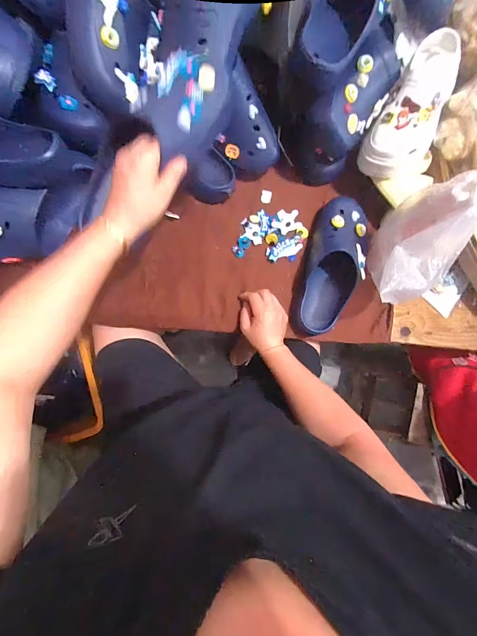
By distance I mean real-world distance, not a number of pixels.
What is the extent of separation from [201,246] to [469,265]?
54.5 centimetres

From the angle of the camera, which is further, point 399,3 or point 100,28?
point 399,3

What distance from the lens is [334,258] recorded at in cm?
56.4

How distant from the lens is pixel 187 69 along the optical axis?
1.258 feet

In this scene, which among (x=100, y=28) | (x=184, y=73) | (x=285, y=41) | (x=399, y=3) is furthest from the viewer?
(x=399, y=3)

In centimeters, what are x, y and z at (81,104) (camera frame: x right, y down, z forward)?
(-24.6, -33.5, 46.9)

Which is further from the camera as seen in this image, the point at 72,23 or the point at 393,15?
the point at 393,15

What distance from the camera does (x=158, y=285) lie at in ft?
1.85

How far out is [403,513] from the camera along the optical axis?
24.4 cm

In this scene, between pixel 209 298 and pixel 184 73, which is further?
pixel 209 298

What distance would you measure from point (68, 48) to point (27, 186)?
22.8cm

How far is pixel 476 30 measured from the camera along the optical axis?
1.873ft

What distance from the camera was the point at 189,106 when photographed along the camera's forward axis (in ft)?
1.20

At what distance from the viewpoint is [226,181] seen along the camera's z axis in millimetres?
588

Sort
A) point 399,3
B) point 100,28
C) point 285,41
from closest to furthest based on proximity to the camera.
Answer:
point 100,28
point 285,41
point 399,3

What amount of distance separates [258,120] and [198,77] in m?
0.18

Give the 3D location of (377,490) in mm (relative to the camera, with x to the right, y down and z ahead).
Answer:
(120, 148, 257)

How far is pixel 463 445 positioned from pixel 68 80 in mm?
1075

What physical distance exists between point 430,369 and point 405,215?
503mm

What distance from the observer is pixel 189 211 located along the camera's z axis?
23.58 inches

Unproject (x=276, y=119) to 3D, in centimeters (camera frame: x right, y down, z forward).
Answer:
(7.3, -37.5, 56.6)

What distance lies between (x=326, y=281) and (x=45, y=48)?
1.979ft

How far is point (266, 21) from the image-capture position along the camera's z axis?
502 mm
